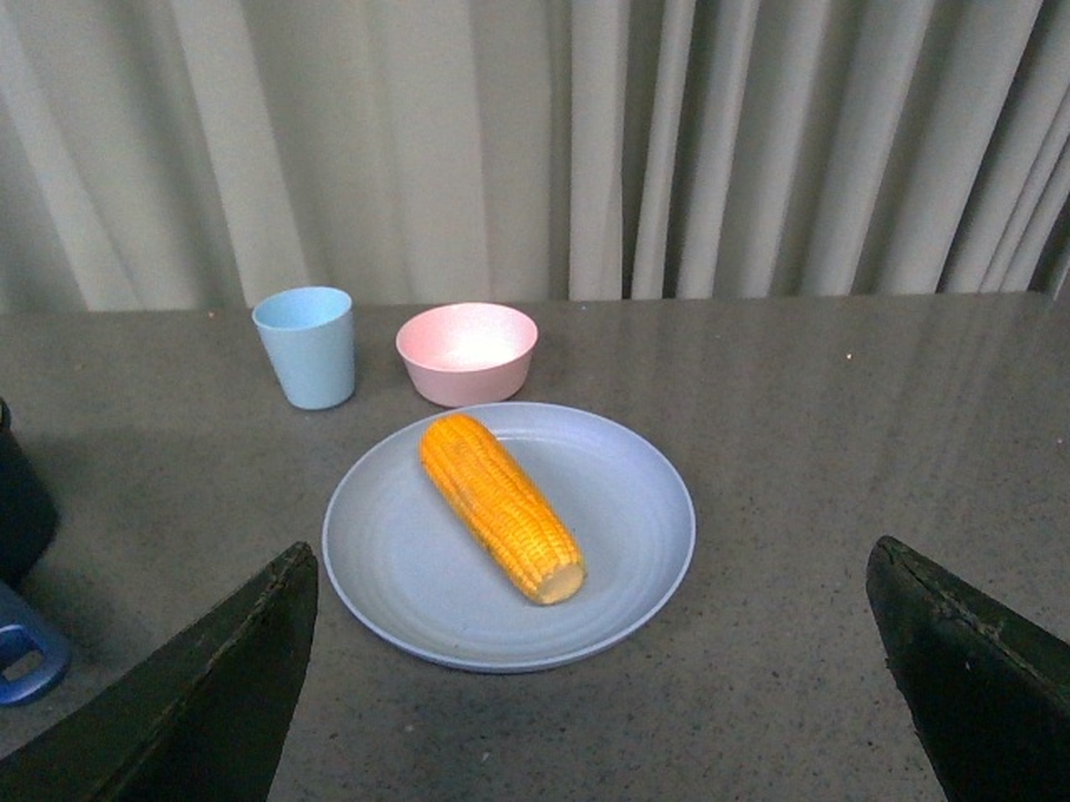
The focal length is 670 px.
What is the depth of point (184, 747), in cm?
6.7
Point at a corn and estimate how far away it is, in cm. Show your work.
Pixel: (470, 466)
Edges: (471, 533), (534, 483)
Size in the image = √((534 - 471)² + (533 - 483)²) = 80 px
True size ≈ 4.7 cm
Distance from the camera = focal length · true size / size in the image = 670 · 4.7 / 80 = 39.4 cm
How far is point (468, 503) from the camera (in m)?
0.40
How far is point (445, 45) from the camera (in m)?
0.57
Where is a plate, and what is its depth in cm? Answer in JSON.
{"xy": [410, 572], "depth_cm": 39.6}
